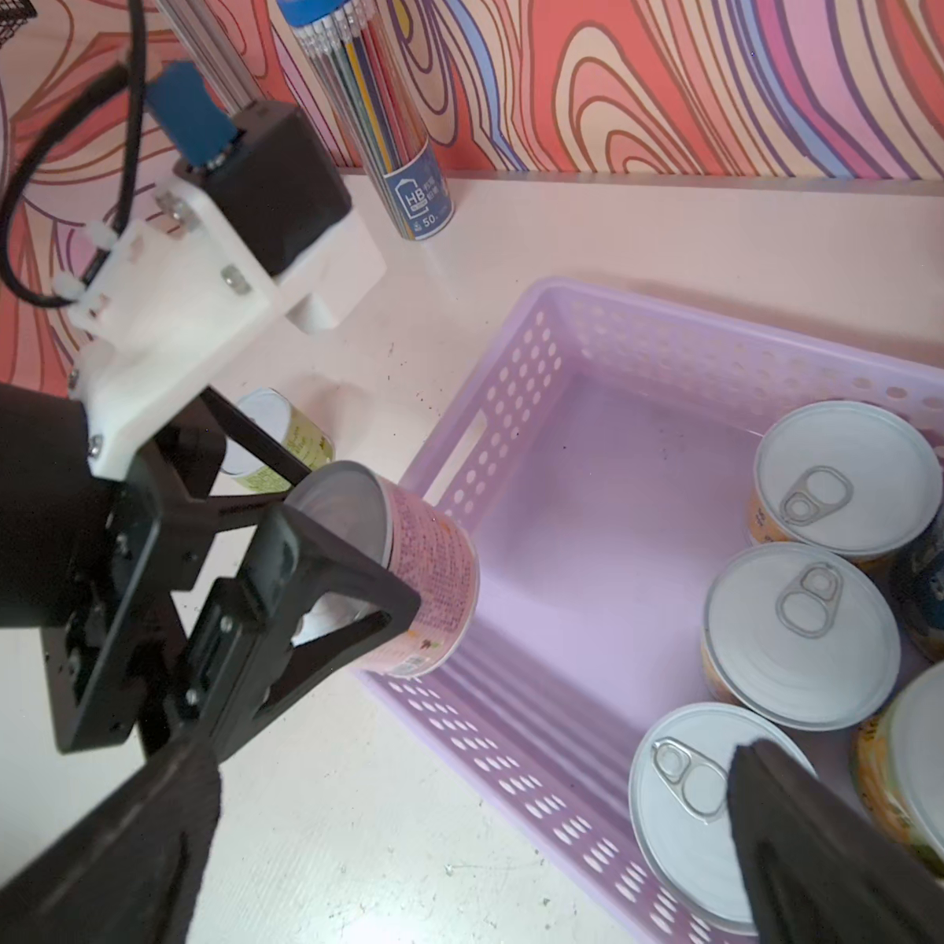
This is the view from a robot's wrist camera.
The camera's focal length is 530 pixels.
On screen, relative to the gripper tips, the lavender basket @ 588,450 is higher.
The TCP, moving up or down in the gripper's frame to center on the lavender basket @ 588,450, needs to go 7 cm down.
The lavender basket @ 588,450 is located 30 cm from the end effector's fingertips.
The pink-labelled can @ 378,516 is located 12 cm from the end effector's fingertips.
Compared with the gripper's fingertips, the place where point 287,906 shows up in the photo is lower.
